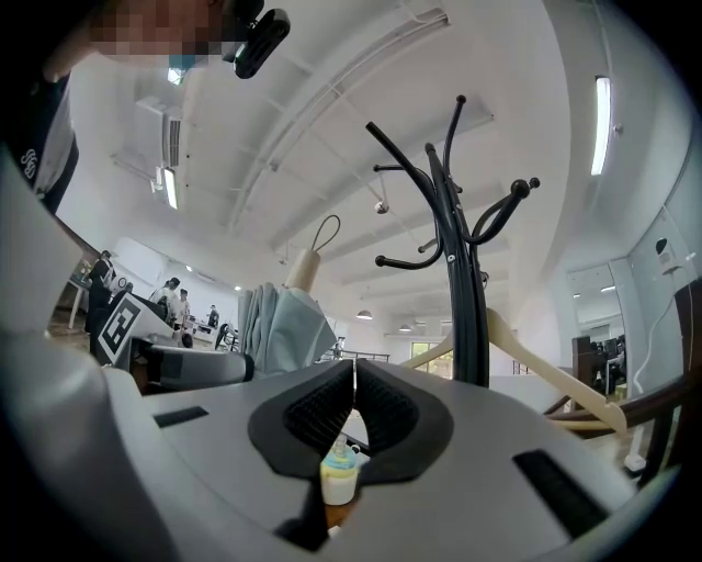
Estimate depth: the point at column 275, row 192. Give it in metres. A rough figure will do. 2.77 metres
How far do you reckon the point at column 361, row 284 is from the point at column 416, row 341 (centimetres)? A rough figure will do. 292 centimetres
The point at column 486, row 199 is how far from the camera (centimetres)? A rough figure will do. 229 centimetres
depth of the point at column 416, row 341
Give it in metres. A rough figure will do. 5.67 metres
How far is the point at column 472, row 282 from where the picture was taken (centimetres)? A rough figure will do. 20 centimetres
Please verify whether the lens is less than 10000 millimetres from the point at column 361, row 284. yes
